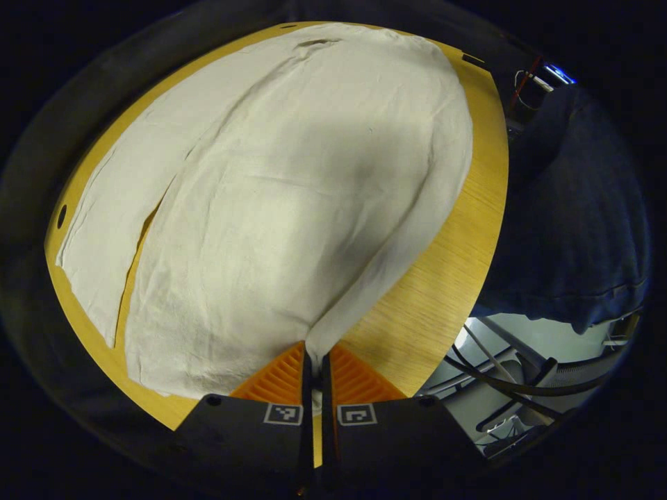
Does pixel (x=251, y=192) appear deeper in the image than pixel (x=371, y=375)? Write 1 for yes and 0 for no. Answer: 1
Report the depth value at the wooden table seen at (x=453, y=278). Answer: 152 millimeters
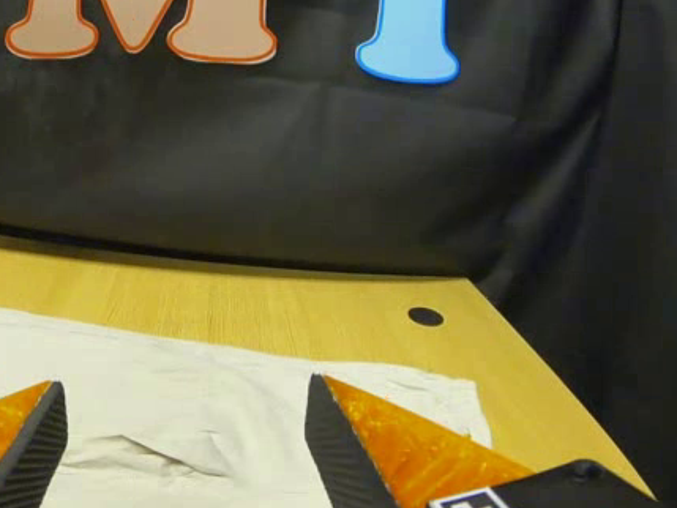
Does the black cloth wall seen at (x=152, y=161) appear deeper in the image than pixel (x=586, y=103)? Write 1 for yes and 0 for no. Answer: 0
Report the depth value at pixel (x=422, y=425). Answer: 132 millimeters
